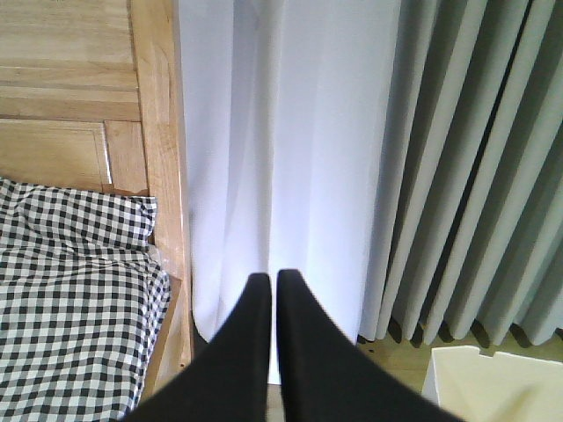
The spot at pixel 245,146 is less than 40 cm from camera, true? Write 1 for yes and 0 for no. 0
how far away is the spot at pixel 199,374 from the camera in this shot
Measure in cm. 7.4 cm.
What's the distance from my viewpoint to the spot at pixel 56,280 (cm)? 66.6 cm.
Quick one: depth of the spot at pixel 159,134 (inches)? 30.0 in.
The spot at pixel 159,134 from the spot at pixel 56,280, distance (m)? 0.286 m.
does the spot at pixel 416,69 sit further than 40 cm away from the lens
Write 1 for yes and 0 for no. 1
